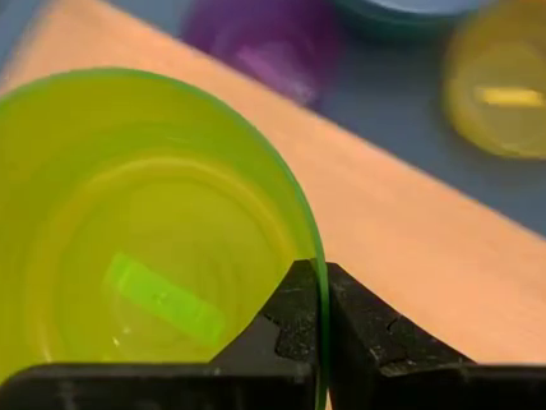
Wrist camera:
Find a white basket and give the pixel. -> Not in frame.
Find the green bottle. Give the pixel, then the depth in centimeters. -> Not in the image.
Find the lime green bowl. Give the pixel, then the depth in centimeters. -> (97, 247), 14 cm
